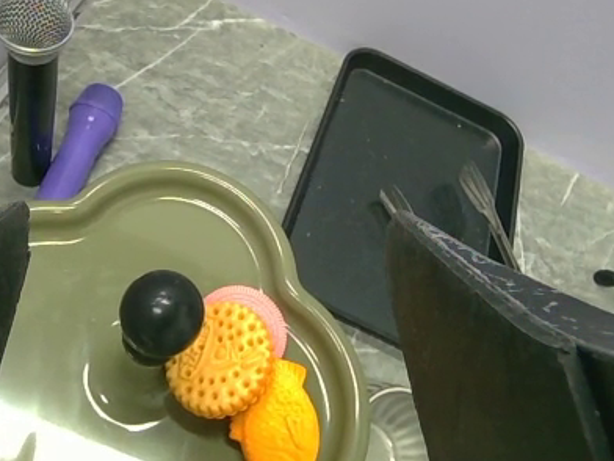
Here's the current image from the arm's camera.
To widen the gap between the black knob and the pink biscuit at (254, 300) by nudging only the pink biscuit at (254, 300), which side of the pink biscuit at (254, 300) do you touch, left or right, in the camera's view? Left
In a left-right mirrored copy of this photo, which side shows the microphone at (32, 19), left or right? Right
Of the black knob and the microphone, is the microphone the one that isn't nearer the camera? Yes
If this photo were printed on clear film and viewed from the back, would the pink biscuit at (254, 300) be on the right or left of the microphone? Left
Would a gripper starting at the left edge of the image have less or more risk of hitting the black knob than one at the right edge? More
